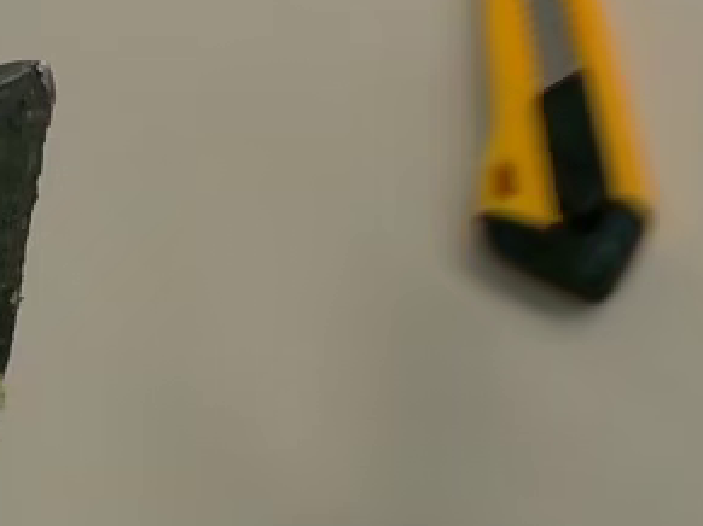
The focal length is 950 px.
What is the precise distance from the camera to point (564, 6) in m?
0.23

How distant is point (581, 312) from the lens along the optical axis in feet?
0.62

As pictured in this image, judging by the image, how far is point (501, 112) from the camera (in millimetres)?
212

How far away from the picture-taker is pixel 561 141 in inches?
8.01

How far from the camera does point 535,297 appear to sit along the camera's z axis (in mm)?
193

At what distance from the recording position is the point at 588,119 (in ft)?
0.67

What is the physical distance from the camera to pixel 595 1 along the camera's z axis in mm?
229
